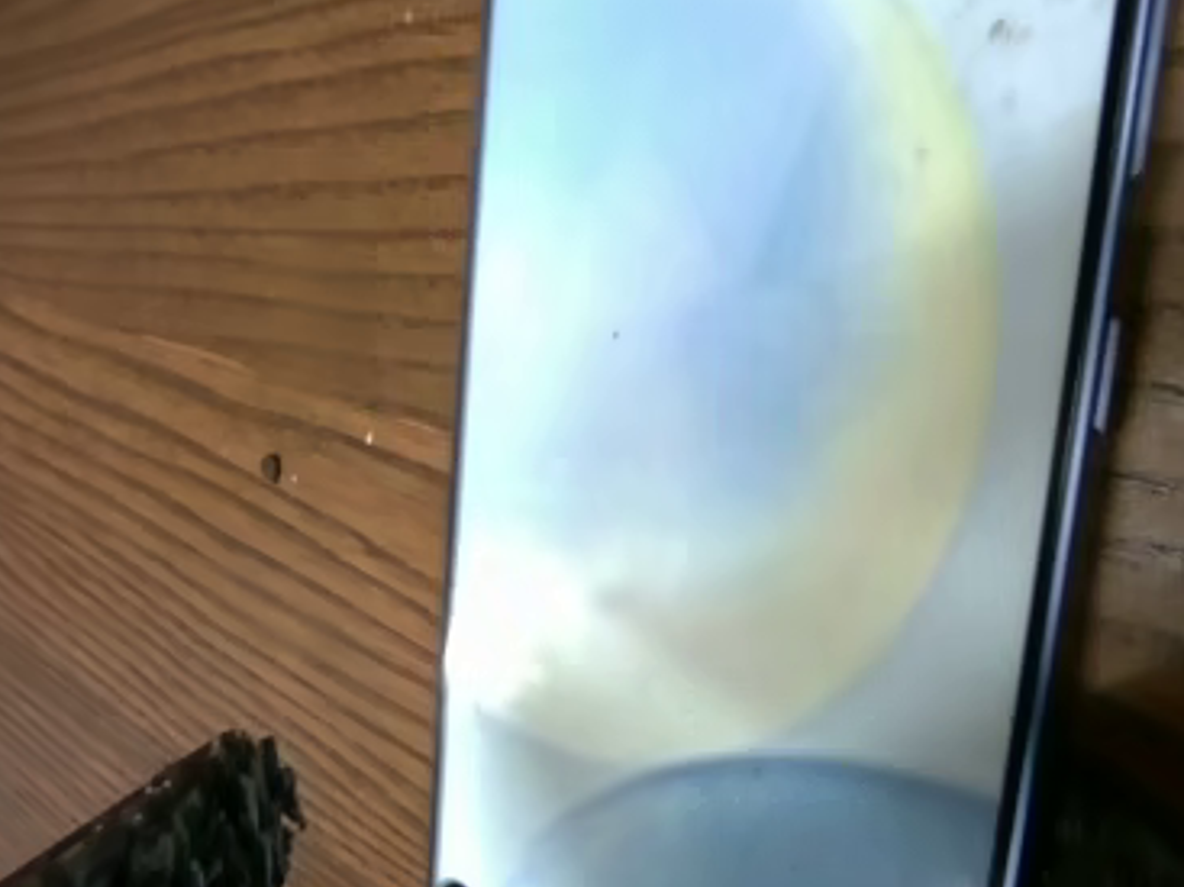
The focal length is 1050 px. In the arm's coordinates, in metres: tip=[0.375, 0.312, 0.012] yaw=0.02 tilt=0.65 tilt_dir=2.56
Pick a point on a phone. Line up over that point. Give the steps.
Phone: pixel (827, 30)
Where the gripper would land: (738, 756)
Error right in the picture ~ 0.008 m
Error up in the picture ~ 0.070 m
Picture right, in the arm's axes = (cos(yaw), sin(yaw)) = (cos(0.02), sin(0.02)) = (1.000, 0.020)
Picture up, in the arm's axes = (-sin(yaw), cos(yaw)) = (-0.020, 1.000)
Move = error right * picture right + error up * picture up = 0.008 * (1.000, 0.020) + 0.070 * (-0.020, 1.000) = (0.007, 0.070) m
Goal = tip + move = (0.375, 0.312) + (0.007, 0.070) = (0.382, 0.382) m
Length of the move = sqrt(0.007**2 + 0.070**2) = 0.070 m
Lined up before moving (within 0.02 m)? 0.070 >= 0.02, so no
